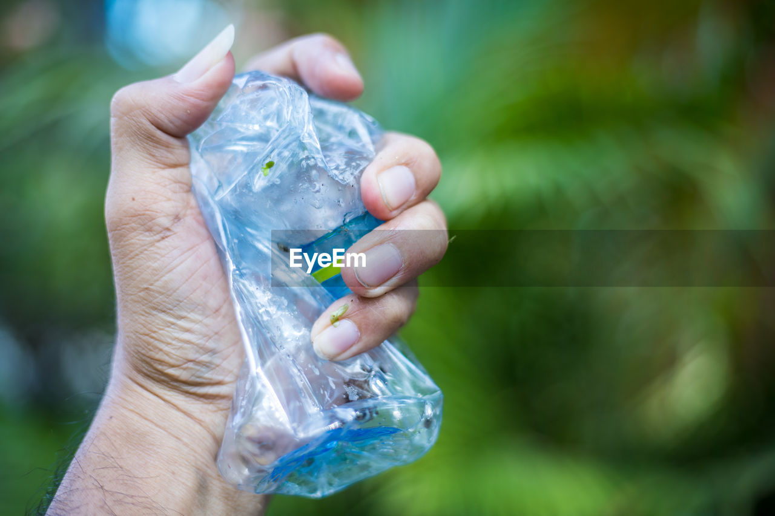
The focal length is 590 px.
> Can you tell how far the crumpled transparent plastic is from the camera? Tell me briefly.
In camera coordinates, the crumpled transparent plastic has a depth of 219 millimetres.
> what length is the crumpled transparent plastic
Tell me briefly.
The longest visible dimension of the crumpled transparent plastic is 160 millimetres.
